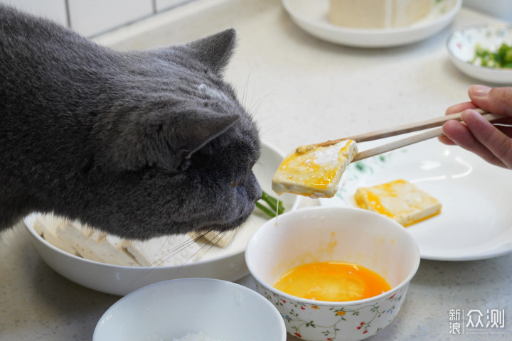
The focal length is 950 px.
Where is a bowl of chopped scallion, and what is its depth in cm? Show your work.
Pixel: (483, 52)
Edge pixels: (449, 37), (511, 65)
Size in pixels = √((511 - 449)² + (65 - 37)²) = 68 px
Physical size ≈ 6.9 cm
Depth = focal length × physical size / size in pixels = 950 × 6.9 / 68 = 96.4 cm
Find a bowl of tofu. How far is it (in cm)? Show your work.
Pixel: (153, 253)
Edge pixels: (47, 262), (296, 207)
Size in pixels = √((296 - 47)² + (262 - 207)²) = 255 px
Physical size ≈ 17.5 cm
Depth = focal length × physical size / size in pixels = 950 × 17.5 / 255 = 65.2 cm
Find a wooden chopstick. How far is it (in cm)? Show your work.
Pixel: (400, 131)
Edge pixels: (299, 153), (503, 116)
Size in pixels = √((503 - 299)² + (153 - 116)²) = 207 px
Physical size ≈ 14.5 cm
Depth = focal length × physical size / size in pixels = 950 × 14.5 / 207 = 66.5 cm
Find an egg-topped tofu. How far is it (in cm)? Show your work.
Pixel: (398, 202)
Edge pixels: (355, 194), (440, 209)
Size in pixels = √((440 - 355)² + (209 - 194)²) = 86 px
Physical size ≈ 6.7 cm
Depth = focal length × physical size / size in pixels = 950 × 6.7 / 86 = 74.0 cm
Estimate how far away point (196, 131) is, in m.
0.536
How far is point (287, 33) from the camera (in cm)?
105.1
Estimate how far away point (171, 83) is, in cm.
59.7
